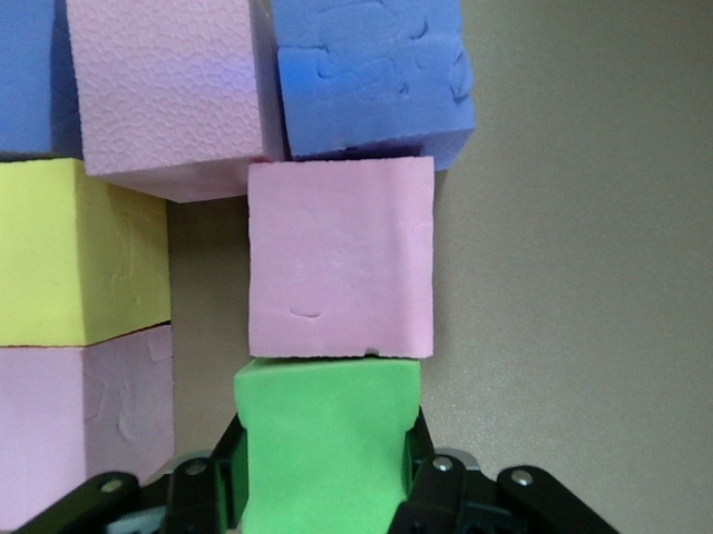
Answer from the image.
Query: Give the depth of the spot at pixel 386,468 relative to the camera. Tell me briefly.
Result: Maybe 13.6 cm.
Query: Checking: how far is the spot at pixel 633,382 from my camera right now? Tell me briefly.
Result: Estimated at 19.0 cm.
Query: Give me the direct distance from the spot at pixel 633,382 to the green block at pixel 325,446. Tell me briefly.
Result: Around 14.3 cm.
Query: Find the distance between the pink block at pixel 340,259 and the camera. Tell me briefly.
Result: The camera is 13.8 cm from the pink block at pixel 340,259.
